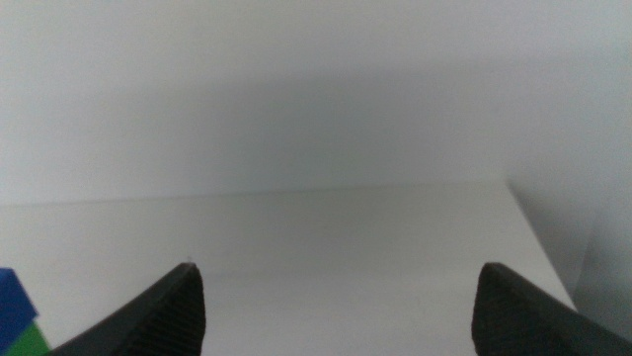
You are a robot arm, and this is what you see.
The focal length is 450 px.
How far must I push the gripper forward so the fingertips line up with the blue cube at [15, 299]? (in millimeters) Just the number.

181

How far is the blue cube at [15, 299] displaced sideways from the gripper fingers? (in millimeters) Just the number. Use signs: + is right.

-233

